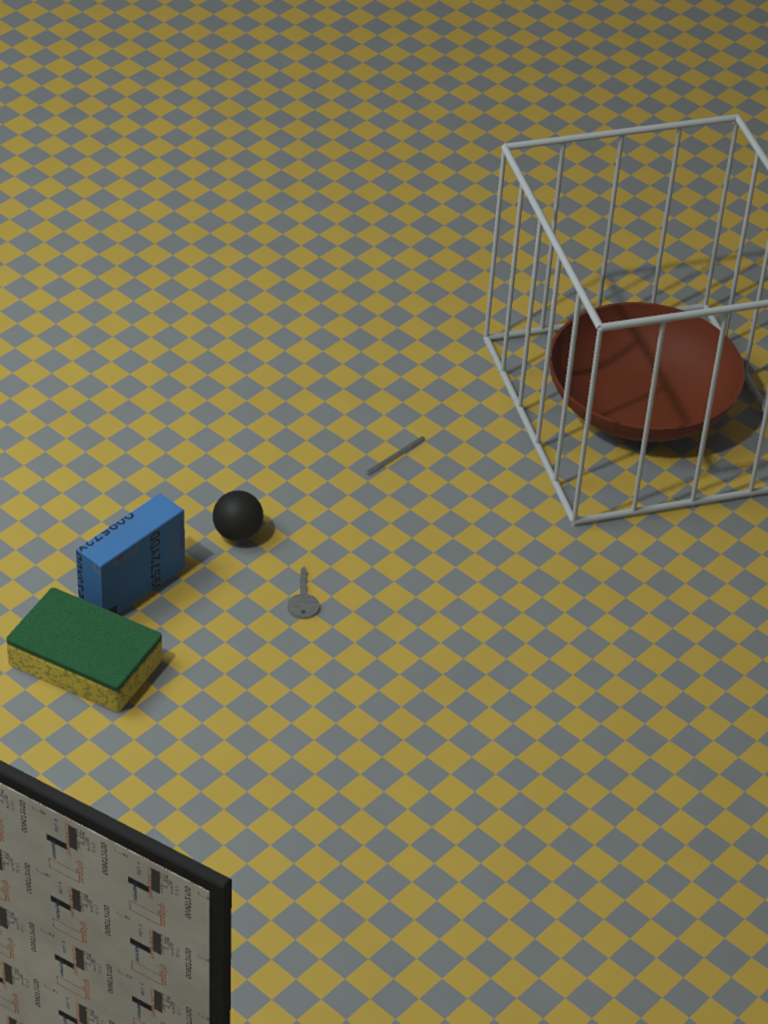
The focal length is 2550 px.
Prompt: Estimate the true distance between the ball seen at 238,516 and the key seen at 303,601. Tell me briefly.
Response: Between the ball seen at 238,516 and the key seen at 303,601, the distance is 0.3 feet.

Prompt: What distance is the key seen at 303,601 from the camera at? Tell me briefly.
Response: From the viewpoint of this photo, the key seen at 303,601 is 6.8 feet away.

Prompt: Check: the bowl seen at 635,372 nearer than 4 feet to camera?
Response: no

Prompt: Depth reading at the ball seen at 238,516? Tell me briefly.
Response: The camera sees the ball seen at 238,516 at a depth of 6.9 feet.

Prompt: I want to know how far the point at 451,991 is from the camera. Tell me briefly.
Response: Along the camera's viewing axis, the point at 451,991 is 5.9 feet out.

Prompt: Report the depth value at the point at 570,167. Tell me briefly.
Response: In camera coordinates, the point at 570,167 has a depth of 8.3 feet.

